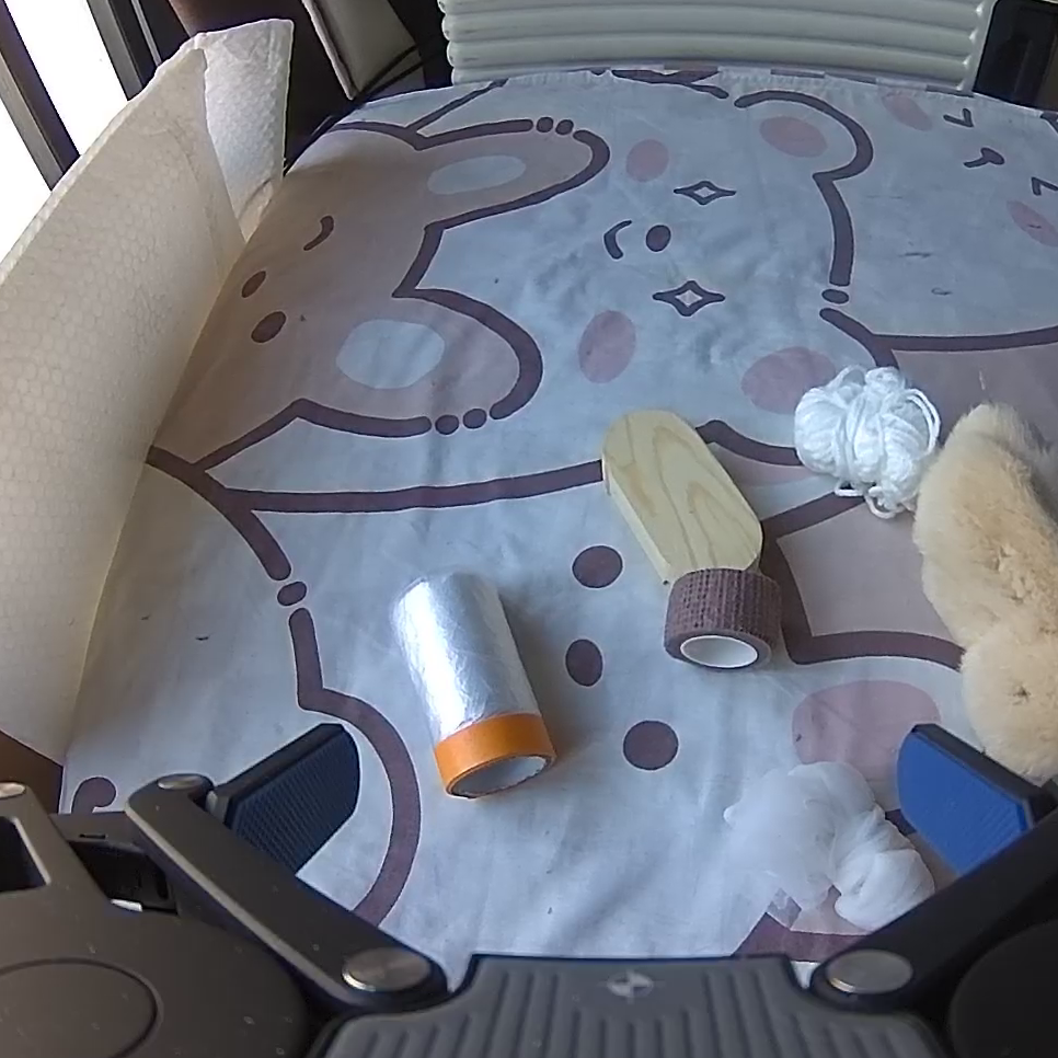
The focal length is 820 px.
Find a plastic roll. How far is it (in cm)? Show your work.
Pixel: (450, 620)
Endpoints: (430, 576), (505, 787)
Apparent span = √((505 − 430)² + (787 − 576)²) = 224 px
True span ≈ 8.6 cm
Depth = focal length × true span / apparent span = 820 × 8.6 / 224 = 31.5 cm
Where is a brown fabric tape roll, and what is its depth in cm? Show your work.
Pixel: (724, 614)
Endpoints: (666, 615), (778, 620)
Apparent span = √((778 − 666)² + (620 − 615)²) = 112 px
True span ≈ 4.2 cm
Depth = focal length × true span / apparent span = 820 × 4.2 / 112 = 30.8 cm
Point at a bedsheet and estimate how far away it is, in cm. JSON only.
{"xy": [474, 274], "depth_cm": 45.0}
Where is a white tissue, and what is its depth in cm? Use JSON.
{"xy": [808, 827], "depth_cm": 26.3}
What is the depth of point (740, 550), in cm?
32.8
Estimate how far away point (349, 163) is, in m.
0.528
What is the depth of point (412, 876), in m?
0.291
